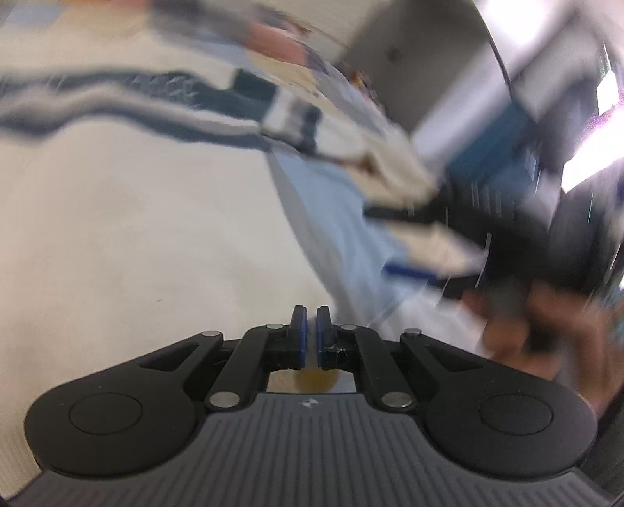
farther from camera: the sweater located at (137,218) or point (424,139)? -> point (424,139)
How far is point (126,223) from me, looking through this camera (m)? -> 0.183 metres
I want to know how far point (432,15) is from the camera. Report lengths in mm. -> 1300 millimetres
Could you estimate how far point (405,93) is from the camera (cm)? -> 156.3 centimetres
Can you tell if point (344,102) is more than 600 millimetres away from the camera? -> yes
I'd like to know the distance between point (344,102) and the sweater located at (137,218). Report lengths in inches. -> 35.3 inches
